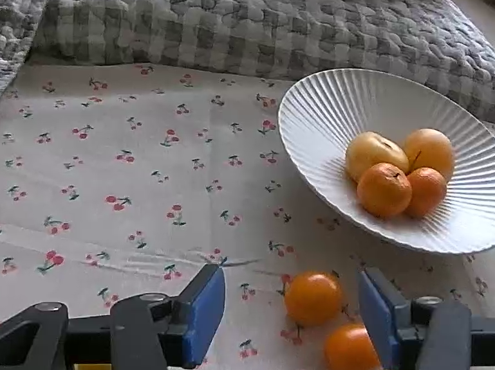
Is the orange at 314,300 narrow enough to fit in the gripper, which opens to 60 mm? (Y/N)
Y
which way should the white ribbed bowl at 329,106 move sideways to be horizontally centered in the image? one word please.
Left
Thinking about the orange at 314,300, would the white ribbed bowl at 329,106 need to go farther away from the camera or closer to the camera to end up in the same spot?
Closer
Does the white ribbed bowl at 329,106 need to move down or up in the image so that it reaches the orange at 314,300?
Down
With the gripper camera fixed, should the tan fruit at 368,149 be shifted right or left to centre it horizontally?
Left
If the tan fruit at 368,149 is your reference, is the orange at 314,300 up or down in this image?
Down
